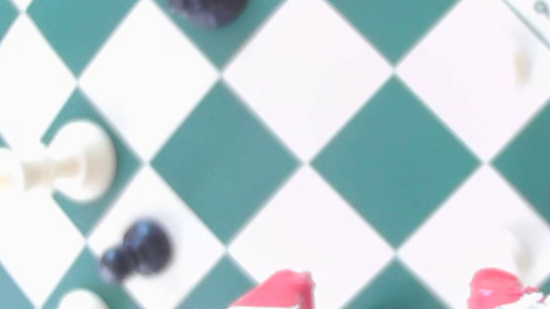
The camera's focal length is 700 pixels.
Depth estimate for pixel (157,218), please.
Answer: 8.5 inches
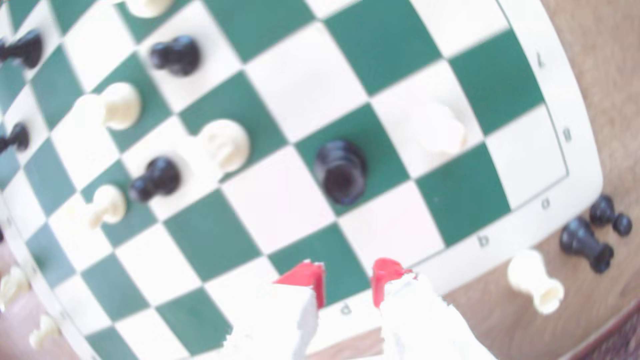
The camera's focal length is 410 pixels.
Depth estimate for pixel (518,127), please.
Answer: 6.4 inches
